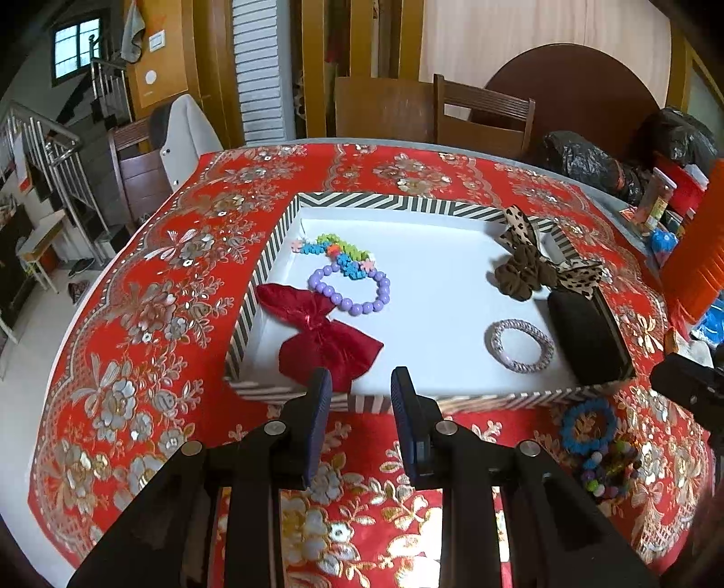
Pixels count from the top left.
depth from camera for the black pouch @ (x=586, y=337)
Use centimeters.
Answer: Looks like 18.1 centimeters.
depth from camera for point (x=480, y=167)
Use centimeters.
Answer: Looks like 46.9 centimeters.
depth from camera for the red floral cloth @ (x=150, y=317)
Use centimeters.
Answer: Looks like 22.2 centimeters.
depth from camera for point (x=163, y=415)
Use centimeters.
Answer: Looks like 16.3 centimeters.
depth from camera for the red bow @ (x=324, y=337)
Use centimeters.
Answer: Looks like 18.9 centimeters.
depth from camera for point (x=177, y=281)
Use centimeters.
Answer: Looks like 25.5 centimeters.
